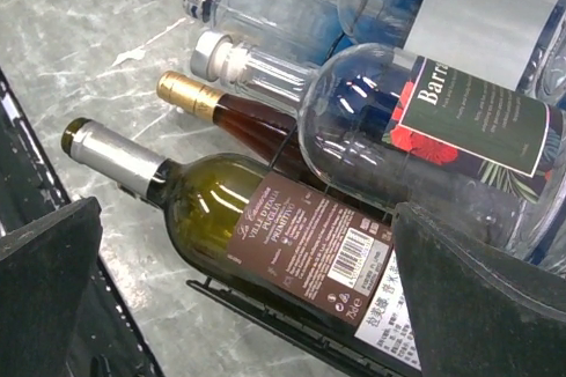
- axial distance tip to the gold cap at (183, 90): 24.4 cm.
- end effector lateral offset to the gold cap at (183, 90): Left: 6.5 cm.
